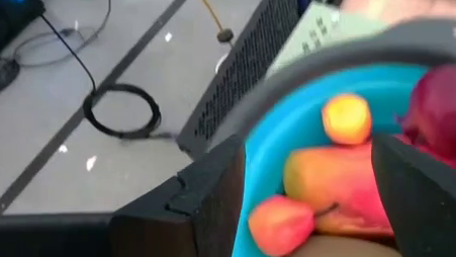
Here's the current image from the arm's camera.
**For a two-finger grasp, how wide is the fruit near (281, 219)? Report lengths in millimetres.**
about 32 mm

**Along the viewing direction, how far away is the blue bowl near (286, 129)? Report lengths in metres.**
about 0.200 m

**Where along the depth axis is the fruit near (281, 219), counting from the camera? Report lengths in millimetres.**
about 169 mm

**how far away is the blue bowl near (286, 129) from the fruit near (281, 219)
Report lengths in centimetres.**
about 5.3 cm

